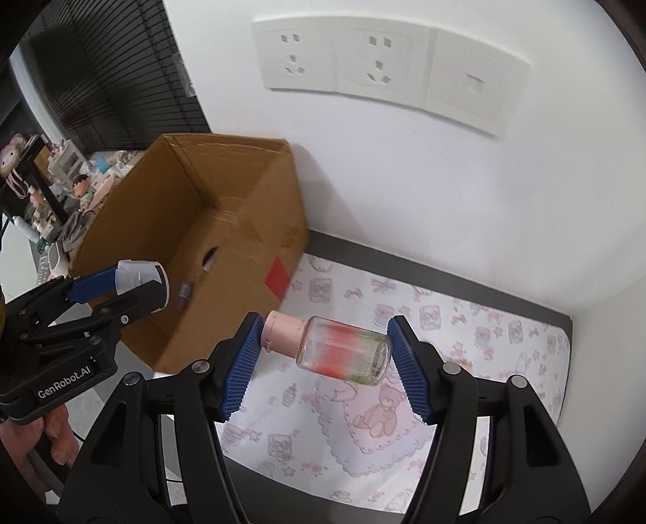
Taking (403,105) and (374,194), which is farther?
(374,194)

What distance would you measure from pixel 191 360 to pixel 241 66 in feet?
1.048

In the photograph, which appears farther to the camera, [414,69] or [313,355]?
[414,69]

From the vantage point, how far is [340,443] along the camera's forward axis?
0.983 ft

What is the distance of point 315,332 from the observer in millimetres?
107

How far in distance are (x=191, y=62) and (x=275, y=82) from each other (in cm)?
13.4

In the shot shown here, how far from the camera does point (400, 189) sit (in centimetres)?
30.4

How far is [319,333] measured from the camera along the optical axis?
0.350ft

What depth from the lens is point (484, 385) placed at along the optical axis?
0.063m

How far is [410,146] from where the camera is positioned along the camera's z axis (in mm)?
241

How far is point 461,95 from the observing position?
0.526 ft

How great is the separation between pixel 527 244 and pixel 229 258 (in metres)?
0.387

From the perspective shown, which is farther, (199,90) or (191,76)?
(199,90)

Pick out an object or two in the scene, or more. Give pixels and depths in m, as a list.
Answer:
- pink cap (283, 334): 0.107 m

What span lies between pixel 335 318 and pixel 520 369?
368 mm

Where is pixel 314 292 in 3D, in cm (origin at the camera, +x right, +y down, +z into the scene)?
(-1.6, 6.4, 42.2)

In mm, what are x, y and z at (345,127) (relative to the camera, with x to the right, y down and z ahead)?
(24, -143, 253)

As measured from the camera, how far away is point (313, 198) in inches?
15.48
